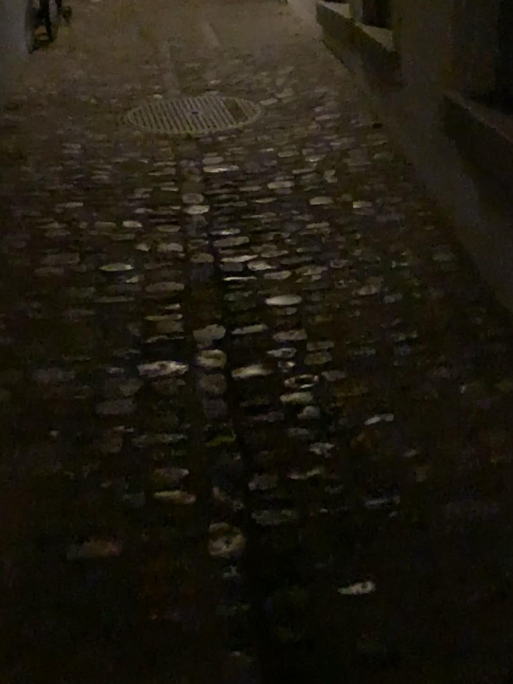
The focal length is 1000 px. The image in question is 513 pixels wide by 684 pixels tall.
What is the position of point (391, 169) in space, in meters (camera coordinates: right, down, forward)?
(0.54, -0.69, 3.96)

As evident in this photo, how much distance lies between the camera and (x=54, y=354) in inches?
107

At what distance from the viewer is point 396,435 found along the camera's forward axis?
2284 millimetres

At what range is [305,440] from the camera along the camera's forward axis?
90.9 inches

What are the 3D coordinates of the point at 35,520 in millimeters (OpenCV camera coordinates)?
(-447, 362, 2075)

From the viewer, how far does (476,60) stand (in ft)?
10.0

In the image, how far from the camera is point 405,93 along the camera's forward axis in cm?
387

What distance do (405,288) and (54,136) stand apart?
7.46ft

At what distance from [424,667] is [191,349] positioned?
126 centimetres

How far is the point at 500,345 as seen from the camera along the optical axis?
2601 mm

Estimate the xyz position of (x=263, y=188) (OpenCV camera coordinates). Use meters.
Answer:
(0.03, -0.59, 3.86)

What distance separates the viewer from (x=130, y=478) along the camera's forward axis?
2.21 metres

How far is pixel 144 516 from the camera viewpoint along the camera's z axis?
2.09 metres

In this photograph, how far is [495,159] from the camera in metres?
2.74
